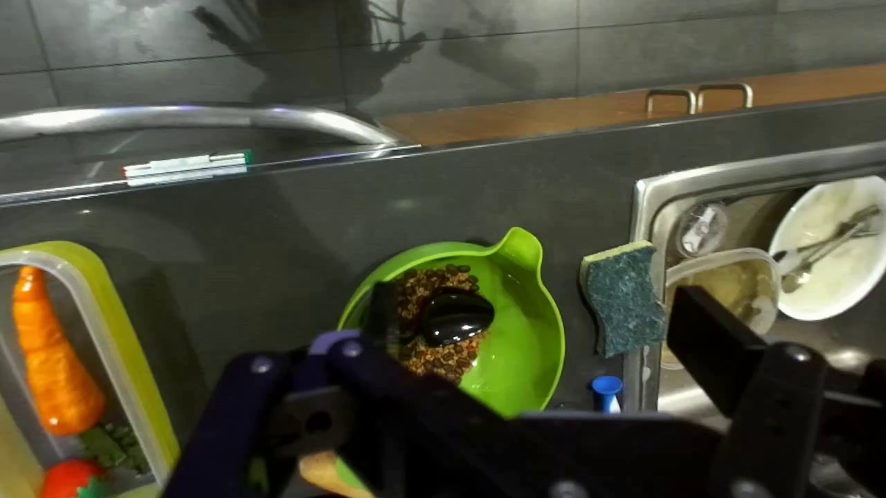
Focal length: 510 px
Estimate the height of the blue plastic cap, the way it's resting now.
roughly 1.6 cm
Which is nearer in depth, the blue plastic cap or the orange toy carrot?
the orange toy carrot
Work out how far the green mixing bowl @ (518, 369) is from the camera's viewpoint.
roughly 46.0 cm
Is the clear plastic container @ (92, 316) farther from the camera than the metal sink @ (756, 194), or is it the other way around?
the metal sink
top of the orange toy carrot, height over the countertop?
roughly 4.9 cm
